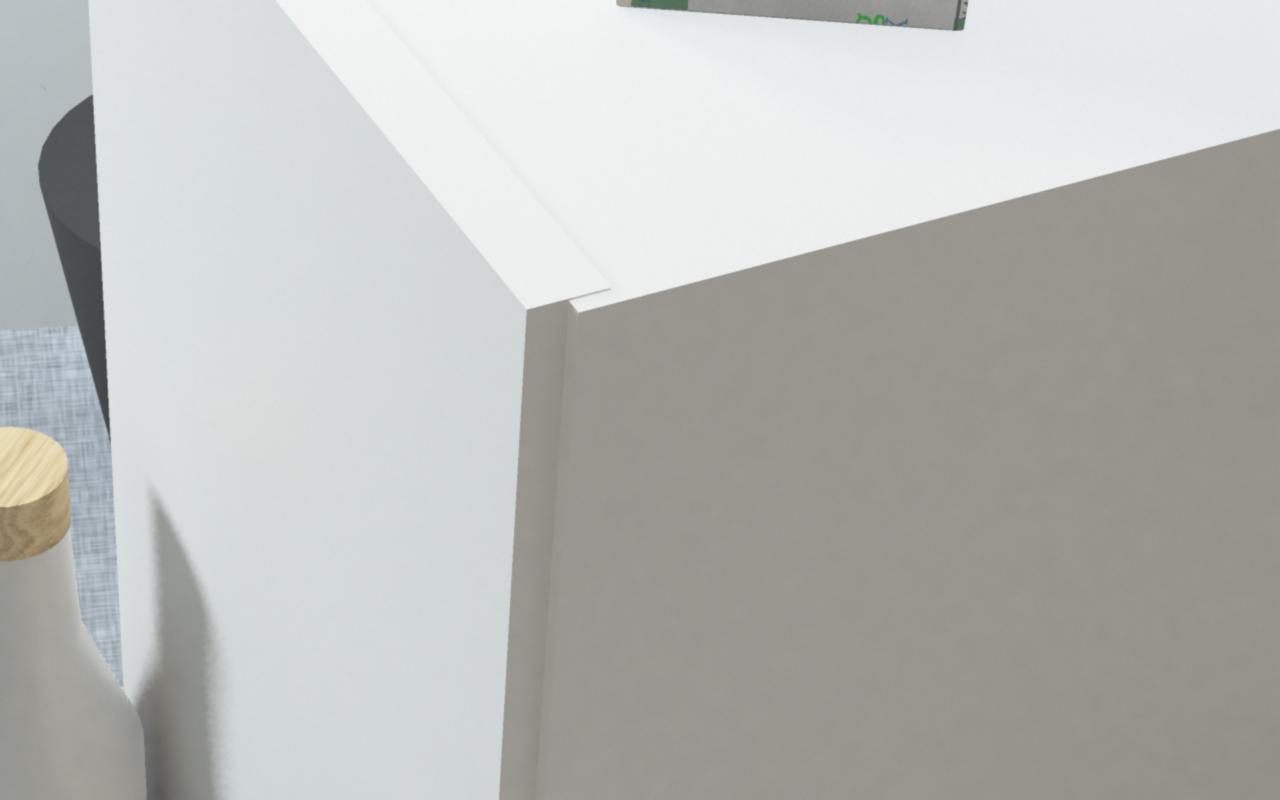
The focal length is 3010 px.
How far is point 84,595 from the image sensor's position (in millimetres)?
1023

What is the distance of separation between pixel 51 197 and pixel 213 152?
39.3 centimetres

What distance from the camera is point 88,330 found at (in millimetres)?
1024

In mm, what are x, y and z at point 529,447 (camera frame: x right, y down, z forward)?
(-19, 8, 513)

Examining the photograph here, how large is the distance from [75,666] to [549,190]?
0.908 feet

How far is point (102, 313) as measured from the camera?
100.4 centimetres

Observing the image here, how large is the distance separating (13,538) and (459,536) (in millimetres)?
201

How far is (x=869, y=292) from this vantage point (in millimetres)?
527

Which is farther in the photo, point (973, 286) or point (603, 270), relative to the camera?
point (973, 286)

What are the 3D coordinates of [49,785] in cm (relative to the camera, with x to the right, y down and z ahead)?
(-14.7, 9.6, 75.0)

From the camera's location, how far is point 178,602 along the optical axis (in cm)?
73.5

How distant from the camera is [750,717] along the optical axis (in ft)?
1.91

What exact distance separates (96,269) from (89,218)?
0.02 meters

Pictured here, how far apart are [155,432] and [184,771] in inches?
4.08

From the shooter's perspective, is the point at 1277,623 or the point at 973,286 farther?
the point at 1277,623

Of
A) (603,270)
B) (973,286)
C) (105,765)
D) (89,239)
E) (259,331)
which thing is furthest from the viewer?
(89,239)

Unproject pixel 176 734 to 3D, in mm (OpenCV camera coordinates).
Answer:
(-118, 85, 768)

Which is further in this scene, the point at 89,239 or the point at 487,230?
the point at 89,239

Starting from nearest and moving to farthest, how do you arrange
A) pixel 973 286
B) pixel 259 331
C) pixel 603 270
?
pixel 603 270 < pixel 973 286 < pixel 259 331

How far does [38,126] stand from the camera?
1.45 meters

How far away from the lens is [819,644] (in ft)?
1.90

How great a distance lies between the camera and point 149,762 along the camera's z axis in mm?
802

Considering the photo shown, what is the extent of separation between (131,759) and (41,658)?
0.04 m
